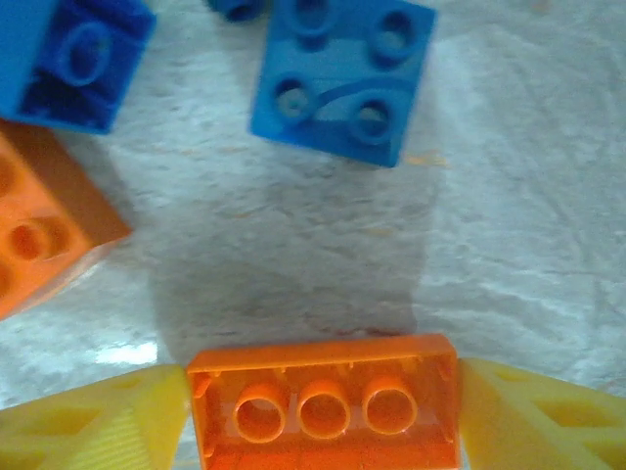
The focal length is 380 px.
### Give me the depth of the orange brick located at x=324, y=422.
3.6 inches

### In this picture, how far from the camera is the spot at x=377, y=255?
3.9 inches

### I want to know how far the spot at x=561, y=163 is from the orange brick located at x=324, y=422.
3.5 inches

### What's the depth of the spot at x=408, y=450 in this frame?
3.7 inches

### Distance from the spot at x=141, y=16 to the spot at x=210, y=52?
0.6 inches

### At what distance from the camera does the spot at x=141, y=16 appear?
3.4 inches

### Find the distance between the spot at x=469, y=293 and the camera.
4.0 inches

